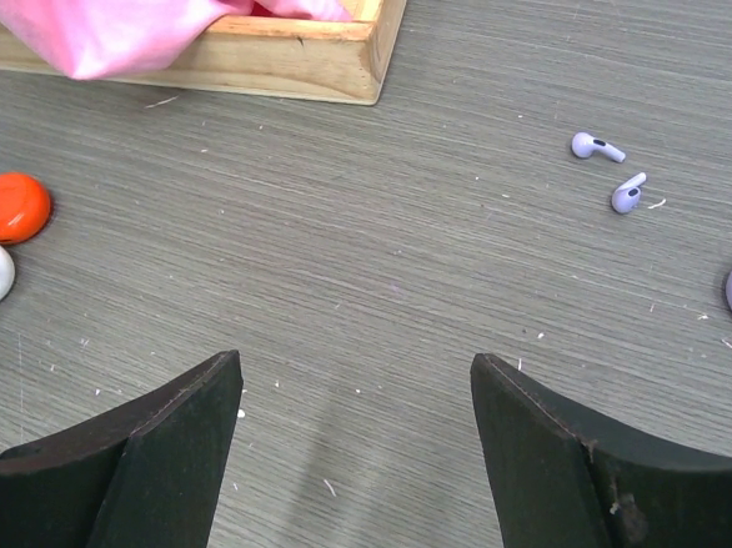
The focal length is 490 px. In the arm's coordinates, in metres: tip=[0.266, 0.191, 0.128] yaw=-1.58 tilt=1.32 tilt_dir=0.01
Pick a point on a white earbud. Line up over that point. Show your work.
White earbud: at (625, 199)
Spot straight below the gripper: (380, 434)
Error right in the image ≈ 0.144 m
Error up in the image ≈ 0.125 m
Image right, in the arm's axes = (cos(yaw), sin(yaw)) = (cos(-1.58), sin(-1.58)) = (-0.009, -1.000)
Image up, in the arm's axes = (-sin(yaw), cos(yaw)) = (1.000, -0.009)
Move = error right * image right + error up * image up = 0.144 * (-0.009, -1.000) + 0.125 * (1.000, -0.009) = (0.124, -0.145) m
New position = tip + move = (0.266, 0.191) + (0.124, -0.145) = (0.390, 0.046) m
Length of the move = sqrt(0.124^2 + (-0.145)^2) = 0.191 m
Already lined up (within 0.02 m)? 0.191 >= 0.02, so no
